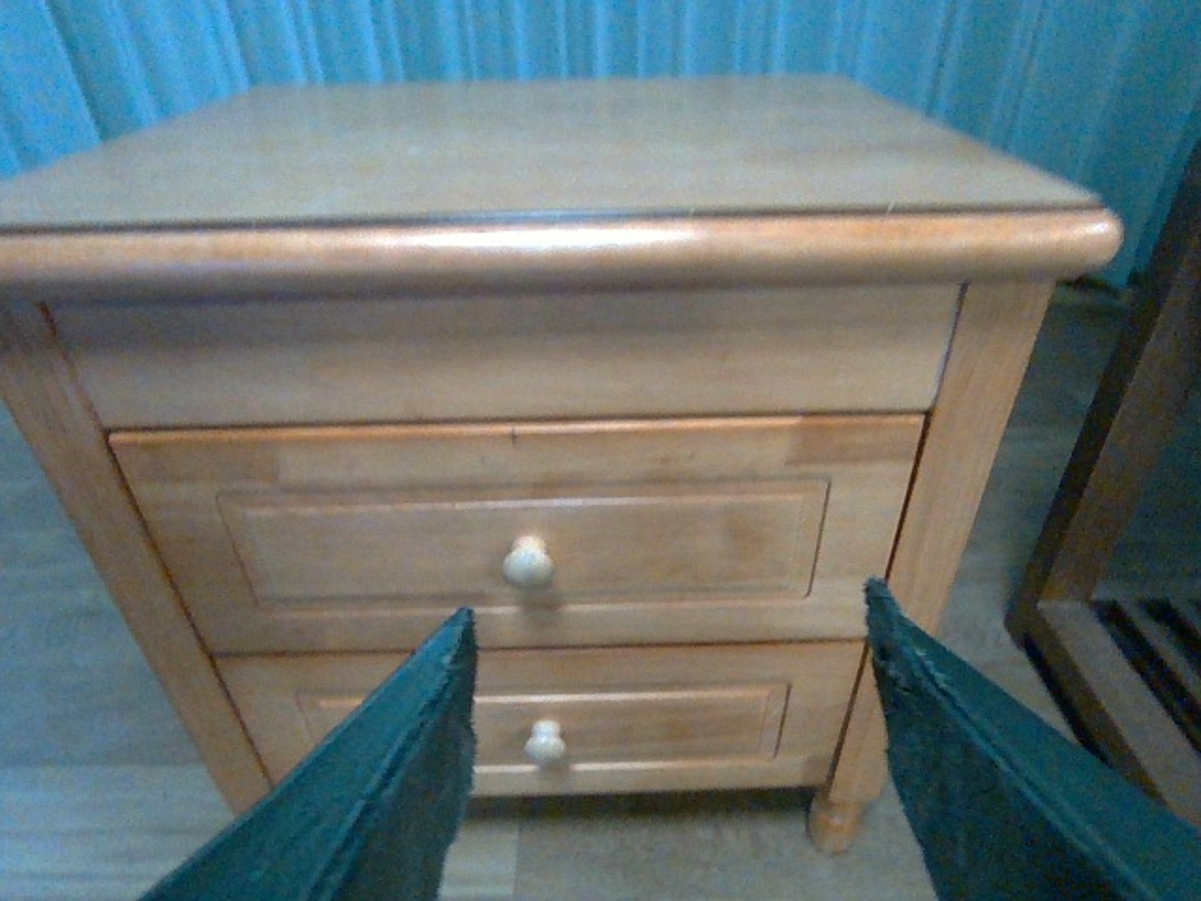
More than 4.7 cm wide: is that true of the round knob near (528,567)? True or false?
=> False
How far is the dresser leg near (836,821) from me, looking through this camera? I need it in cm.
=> 54.7 cm
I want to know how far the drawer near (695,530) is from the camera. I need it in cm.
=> 36.9 cm
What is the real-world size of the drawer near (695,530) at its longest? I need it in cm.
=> 36.7 cm
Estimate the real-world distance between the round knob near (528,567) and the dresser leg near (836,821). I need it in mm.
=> 351 mm
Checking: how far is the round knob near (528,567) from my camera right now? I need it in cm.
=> 36.3 cm
